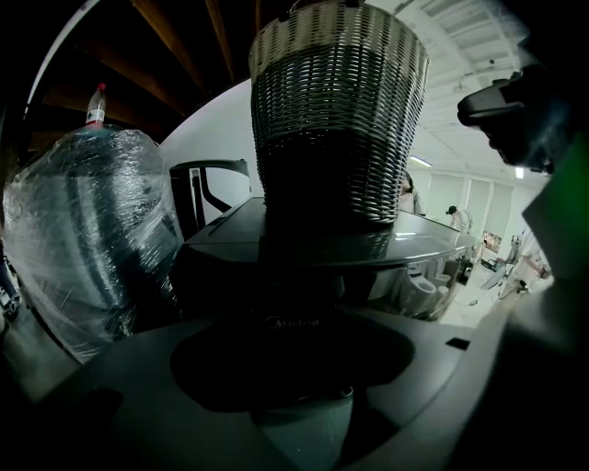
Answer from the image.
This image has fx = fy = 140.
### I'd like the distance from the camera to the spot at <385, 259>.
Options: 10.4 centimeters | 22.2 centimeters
10.4 centimeters

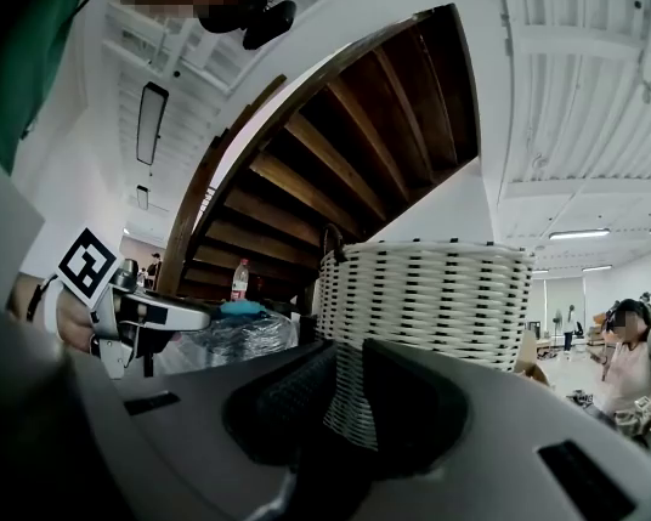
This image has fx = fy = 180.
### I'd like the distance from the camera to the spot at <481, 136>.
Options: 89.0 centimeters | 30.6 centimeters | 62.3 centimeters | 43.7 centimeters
89.0 centimeters

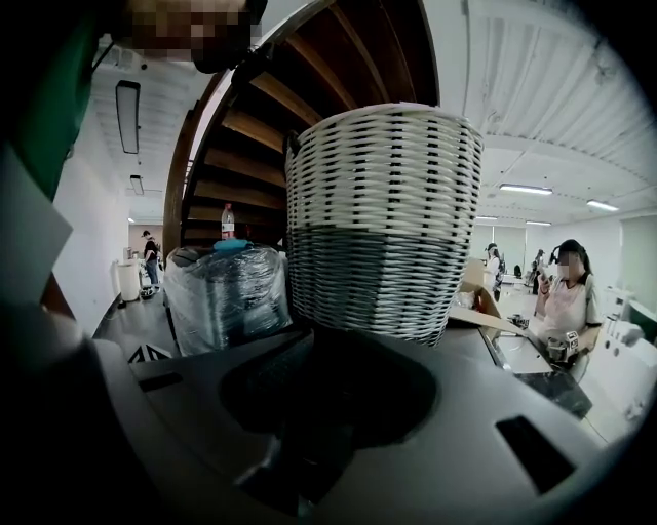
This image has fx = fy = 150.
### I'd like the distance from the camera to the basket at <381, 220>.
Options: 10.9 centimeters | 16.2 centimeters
16.2 centimeters

